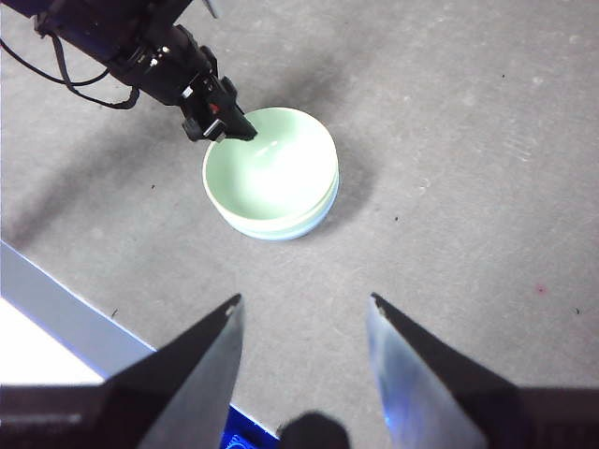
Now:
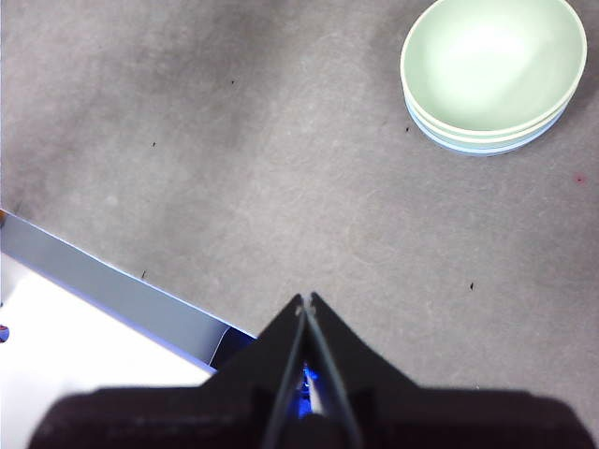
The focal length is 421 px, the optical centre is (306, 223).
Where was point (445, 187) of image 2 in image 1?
[425, 275]
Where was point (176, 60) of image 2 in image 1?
hidden
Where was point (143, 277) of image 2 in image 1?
[113, 315]
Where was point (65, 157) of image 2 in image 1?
[56, 182]
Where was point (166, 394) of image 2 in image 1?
on the gripper
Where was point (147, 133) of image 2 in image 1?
[148, 174]
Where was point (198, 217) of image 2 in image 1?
[184, 263]
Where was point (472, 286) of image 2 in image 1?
hidden
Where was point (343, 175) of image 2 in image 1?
[332, 247]
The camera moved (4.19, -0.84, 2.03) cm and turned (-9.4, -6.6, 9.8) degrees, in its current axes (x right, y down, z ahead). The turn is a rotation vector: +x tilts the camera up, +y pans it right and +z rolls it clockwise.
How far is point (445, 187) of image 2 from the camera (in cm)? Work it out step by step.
In image 1: (425, 275)
Lens distortion: small
Corrected for the turn = (425, 275) rotated by (9.4, 6.6, -9.8) degrees = (480, 181)
Parallax in x = 480 - 445 = 35 px
Pixels from centre = 480 - 306 = 174 px
Depth = (focal length * move right - pixels from centre * move ahead) / parallax = (421 * 4.19 - 174 * 2.03) / 35 = (1763.99 - 353.22) / 35 = 1410.77 / 35 = 40.3 cm
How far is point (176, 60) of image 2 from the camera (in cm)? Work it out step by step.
In image 1: hidden, so can't triangulate
Depth by eye ~ 53.1 cm
